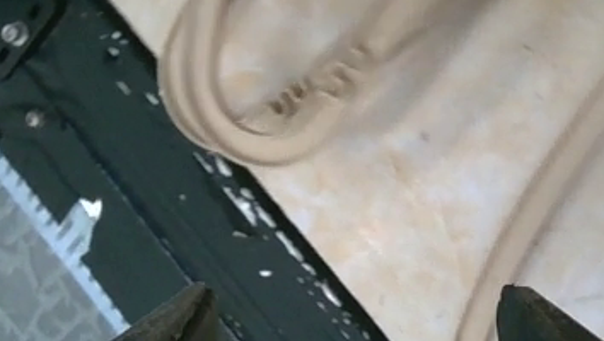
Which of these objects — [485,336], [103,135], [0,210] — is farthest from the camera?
[0,210]

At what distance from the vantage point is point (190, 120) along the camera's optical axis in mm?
405

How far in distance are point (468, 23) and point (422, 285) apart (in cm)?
13.1

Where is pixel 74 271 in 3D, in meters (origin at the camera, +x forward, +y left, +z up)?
(0.458, 0.135, -0.061)

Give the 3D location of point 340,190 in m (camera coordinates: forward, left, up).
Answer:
(0.382, -0.021, -0.010)

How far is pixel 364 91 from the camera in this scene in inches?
14.57

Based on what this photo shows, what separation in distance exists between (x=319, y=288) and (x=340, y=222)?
0.038 metres

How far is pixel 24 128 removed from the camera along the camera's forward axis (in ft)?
1.515

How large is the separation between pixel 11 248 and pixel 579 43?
0.357 meters

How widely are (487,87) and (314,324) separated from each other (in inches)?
6.13

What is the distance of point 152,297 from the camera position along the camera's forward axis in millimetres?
434

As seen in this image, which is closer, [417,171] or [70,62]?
[417,171]

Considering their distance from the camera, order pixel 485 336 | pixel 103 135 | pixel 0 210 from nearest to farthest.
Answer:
pixel 485 336, pixel 103 135, pixel 0 210

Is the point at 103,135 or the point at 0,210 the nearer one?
the point at 103,135

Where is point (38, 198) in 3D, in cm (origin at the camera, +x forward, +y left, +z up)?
(46.4, 15.7, -1.7)

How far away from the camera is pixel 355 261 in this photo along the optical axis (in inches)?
15.09

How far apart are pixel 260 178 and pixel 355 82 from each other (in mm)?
75

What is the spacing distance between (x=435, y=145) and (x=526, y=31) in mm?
69

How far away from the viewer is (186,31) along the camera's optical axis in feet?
1.321

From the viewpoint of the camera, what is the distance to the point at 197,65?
0.401 m

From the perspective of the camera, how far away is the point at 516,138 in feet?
1.114

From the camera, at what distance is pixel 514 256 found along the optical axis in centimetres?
34.2

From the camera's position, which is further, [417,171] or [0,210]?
[0,210]
